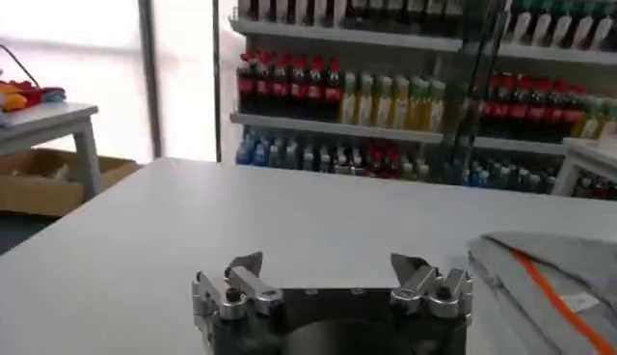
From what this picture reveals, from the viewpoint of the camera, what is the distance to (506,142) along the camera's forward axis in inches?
50.52

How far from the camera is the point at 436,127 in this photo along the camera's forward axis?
1317 millimetres

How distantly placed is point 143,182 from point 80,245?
17.2 cm

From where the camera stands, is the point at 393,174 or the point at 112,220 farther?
the point at 393,174

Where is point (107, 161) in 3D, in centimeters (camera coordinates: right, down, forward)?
(-134.7, -13.3, 210.7)

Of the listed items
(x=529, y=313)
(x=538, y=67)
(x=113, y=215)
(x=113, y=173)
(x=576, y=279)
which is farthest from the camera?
(x=113, y=173)

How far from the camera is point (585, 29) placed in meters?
1.190

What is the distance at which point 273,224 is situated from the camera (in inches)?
16.63

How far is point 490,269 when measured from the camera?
341 millimetres

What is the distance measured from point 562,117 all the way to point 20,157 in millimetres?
3014

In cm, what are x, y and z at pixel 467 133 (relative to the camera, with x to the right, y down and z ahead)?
(59.4, -18.0, 119.3)

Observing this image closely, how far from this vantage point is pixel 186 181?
520 millimetres

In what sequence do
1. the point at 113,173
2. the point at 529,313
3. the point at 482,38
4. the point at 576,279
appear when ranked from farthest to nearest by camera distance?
the point at 113,173 → the point at 482,38 → the point at 576,279 → the point at 529,313

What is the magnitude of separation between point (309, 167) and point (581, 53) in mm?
1130

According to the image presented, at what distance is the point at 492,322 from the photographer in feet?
0.961

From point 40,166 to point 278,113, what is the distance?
187.0 cm

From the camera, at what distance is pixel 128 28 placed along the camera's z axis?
1853 mm

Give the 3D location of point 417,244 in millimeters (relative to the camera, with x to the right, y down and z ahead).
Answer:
(139, 81, 408)

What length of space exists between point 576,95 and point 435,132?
1.867 ft

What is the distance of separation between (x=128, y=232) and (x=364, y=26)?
1189 mm

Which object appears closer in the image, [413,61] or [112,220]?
[112,220]

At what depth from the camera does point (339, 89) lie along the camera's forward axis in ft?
4.265

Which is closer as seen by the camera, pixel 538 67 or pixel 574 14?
pixel 574 14
